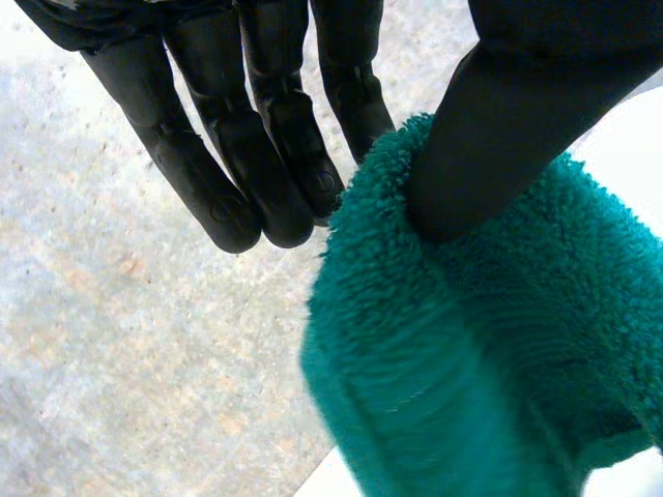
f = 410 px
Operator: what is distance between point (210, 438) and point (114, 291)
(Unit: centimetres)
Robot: It's about 24.6 cm.
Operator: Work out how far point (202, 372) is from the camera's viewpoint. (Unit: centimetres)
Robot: Looks like 57.1 cm.
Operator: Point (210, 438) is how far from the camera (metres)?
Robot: Close to 0.575 m.
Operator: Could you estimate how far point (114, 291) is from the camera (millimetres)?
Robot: It's about 527 mm away.
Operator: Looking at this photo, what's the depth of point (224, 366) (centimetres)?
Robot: Depth: 58.1 cm.
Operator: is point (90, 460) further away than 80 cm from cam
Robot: no
